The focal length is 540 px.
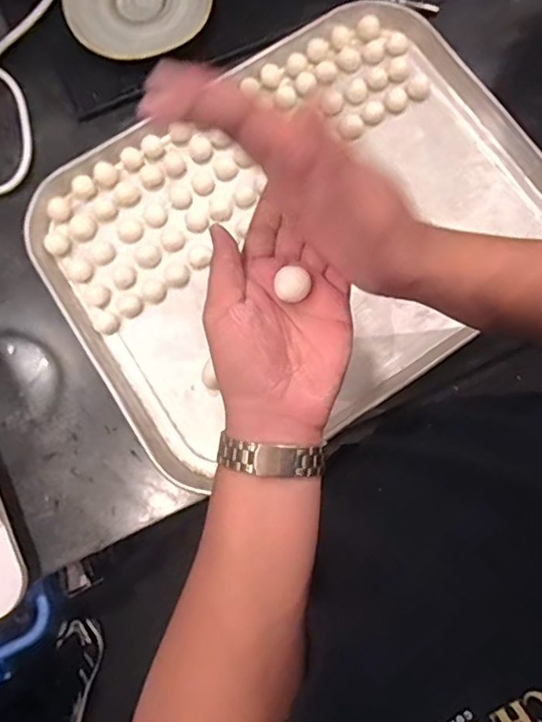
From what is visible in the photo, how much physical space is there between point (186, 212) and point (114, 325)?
0.434 ft

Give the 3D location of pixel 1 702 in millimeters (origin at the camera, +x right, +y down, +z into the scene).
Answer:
(-608, 775, 1292)

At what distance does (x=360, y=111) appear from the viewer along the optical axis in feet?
1.795

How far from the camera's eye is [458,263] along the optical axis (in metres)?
0.293

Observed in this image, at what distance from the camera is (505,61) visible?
0.588m

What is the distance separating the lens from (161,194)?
21.69 inches

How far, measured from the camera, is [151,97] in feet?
1.846

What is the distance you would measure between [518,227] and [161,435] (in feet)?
1.291

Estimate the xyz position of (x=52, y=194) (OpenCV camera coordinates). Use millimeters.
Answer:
(-211, -162, 541)

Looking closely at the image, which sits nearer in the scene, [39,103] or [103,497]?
[103,497]

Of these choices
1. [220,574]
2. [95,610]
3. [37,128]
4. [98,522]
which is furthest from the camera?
[95,610]

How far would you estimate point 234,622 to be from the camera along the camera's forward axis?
0.314 metres

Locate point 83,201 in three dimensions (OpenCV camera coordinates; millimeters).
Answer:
(-184, -159, 548)

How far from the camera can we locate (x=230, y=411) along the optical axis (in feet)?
1.083

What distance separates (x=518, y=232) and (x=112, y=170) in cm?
40.4

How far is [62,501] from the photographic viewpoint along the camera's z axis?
1.675 ft

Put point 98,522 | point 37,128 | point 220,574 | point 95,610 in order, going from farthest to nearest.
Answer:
point 95,610, point 37,128, point 98,522, point 220,574

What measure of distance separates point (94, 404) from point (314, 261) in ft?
0.916

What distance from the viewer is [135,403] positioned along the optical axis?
51.2 centimetres

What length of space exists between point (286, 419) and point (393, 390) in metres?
0.176

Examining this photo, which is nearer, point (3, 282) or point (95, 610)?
point (3, 282)

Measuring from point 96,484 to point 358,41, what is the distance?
523mm

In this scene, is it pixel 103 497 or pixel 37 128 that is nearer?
pixel 103 497
